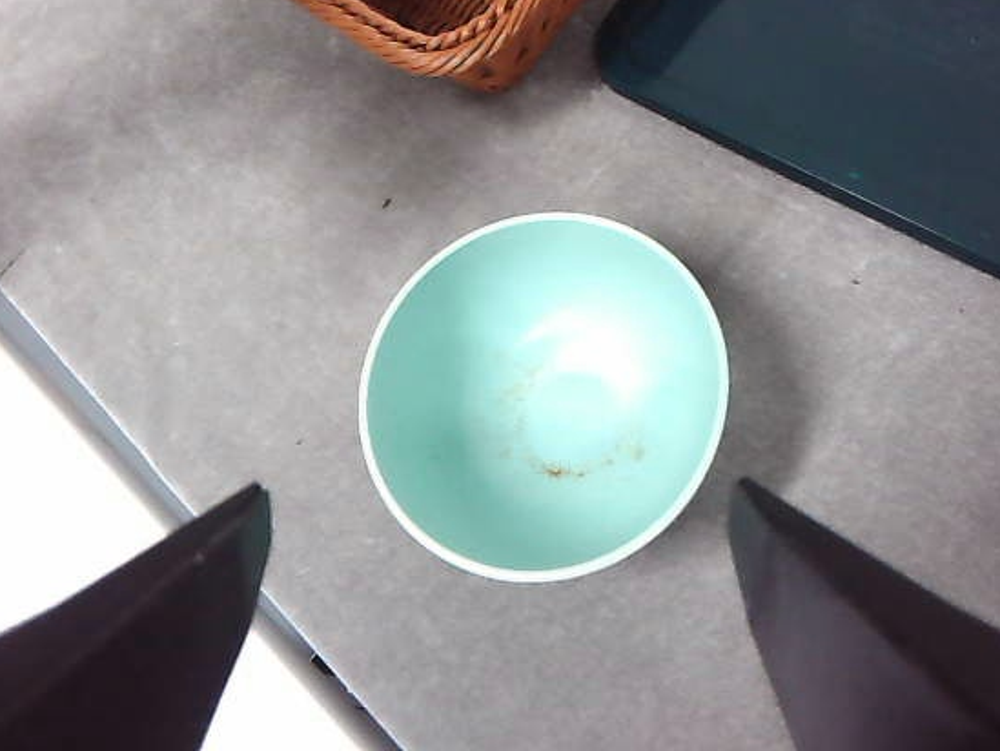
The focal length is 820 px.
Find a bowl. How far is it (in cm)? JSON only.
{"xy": [538, 396], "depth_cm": 31.6}
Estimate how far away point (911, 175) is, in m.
0.300
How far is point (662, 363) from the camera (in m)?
0.296
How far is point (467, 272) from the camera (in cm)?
29.4
